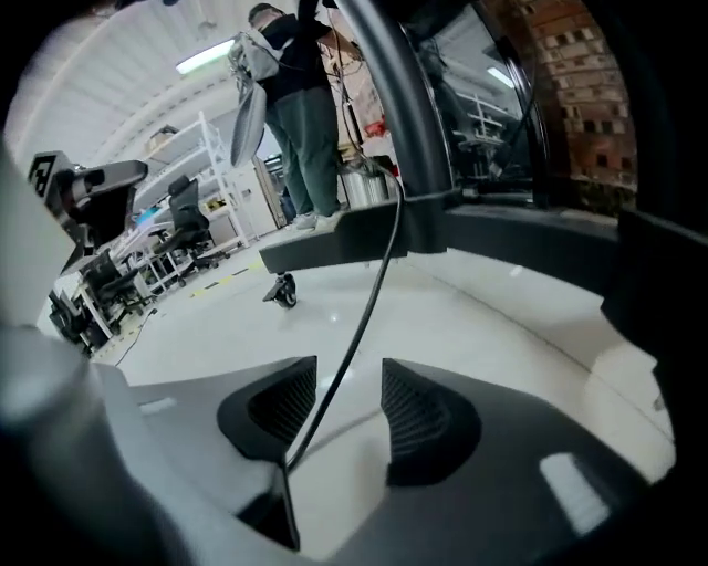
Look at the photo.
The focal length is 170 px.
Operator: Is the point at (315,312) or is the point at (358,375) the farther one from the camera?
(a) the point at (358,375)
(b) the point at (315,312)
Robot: b
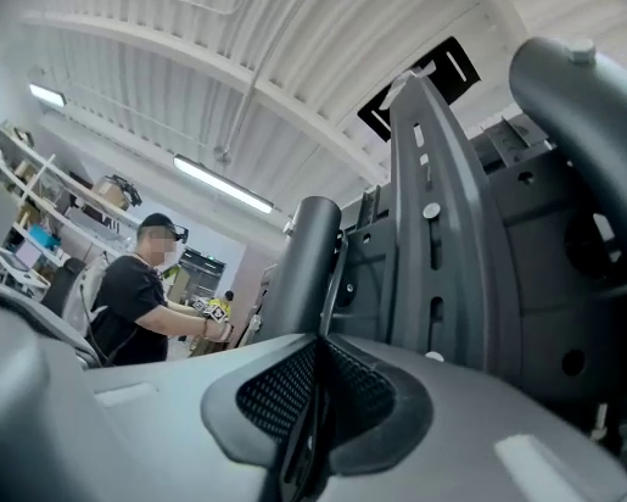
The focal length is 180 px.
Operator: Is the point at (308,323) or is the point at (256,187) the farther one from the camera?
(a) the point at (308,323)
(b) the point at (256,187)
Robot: b
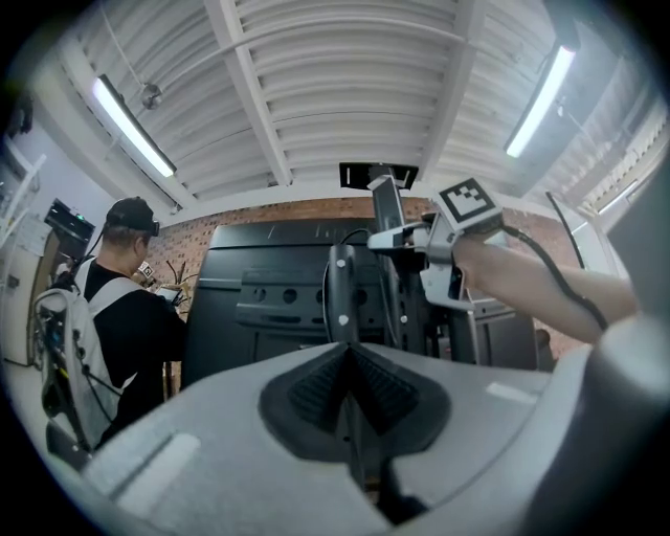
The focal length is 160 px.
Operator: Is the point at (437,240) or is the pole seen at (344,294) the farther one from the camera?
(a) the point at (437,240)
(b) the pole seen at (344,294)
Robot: b
